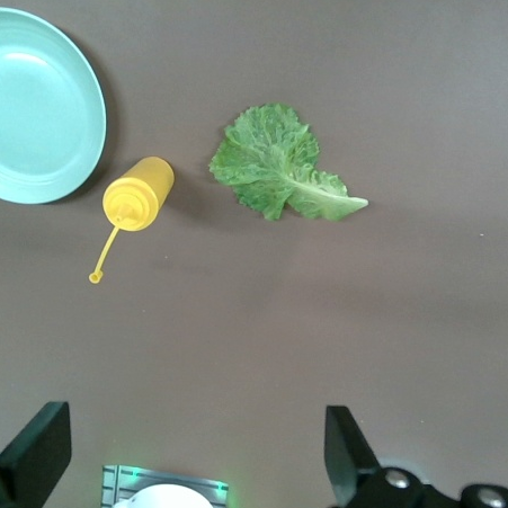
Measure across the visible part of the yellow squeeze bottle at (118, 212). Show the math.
Actual size ≈ 3.9 cm
Edges: (103, 199), (138, 230)
Apparent size = √((138 − 103)² + (230 − 199)²) = 47 px
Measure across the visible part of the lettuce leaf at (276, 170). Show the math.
Actual size ≈ 13.7 cm
Edges: (237, 120), (313, 217)
Apparent size = √((313 − 237)² + (217 − 120)²) = 123 px
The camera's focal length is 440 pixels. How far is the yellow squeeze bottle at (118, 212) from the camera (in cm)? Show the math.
Depth = focal length × actual size / apparent size = 440 × 3.9 / 47 = 36.5 cm
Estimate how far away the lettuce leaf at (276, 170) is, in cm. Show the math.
Depth = focal length × actual size / apparent size = 440 × 13.7 / 123 = 49.0 cm
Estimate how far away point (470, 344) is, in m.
0.57
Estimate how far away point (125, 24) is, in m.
0.45
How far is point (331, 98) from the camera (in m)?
0.47
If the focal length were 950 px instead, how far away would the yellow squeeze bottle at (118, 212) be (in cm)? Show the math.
Depth = focal length × actual size / apparent size = 950 × 3.9 / 47 = 78.8 cm
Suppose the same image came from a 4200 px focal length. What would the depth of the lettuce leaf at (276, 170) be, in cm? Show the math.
Depth = focal length × actual size / apparent size = 4200 × 13.7 / 123 = 467.8 cm
